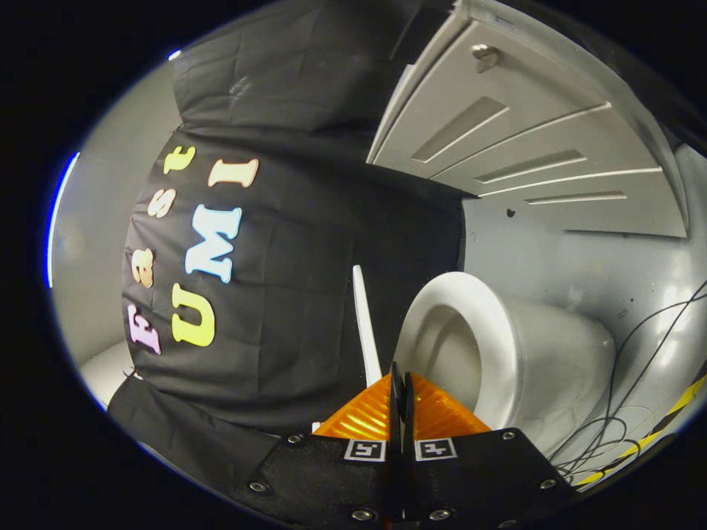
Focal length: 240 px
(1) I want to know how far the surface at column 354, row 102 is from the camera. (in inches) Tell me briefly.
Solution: Roughly 29.4 inches from the viewpoint.
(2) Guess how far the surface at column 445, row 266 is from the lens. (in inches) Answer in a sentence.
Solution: The surface at column 445, row 266 sits about 43.9 inches away.
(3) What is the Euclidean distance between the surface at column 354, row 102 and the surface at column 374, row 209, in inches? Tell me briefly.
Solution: ~22.4 inches
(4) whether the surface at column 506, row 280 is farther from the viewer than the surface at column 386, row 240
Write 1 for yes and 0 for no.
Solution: 0
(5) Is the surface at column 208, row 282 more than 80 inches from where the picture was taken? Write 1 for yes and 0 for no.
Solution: 0
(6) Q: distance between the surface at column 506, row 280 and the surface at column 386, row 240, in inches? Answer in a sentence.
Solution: It's about 22.1 inches.
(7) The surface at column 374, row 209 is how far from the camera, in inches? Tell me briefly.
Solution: Depth: 43.0 inches.
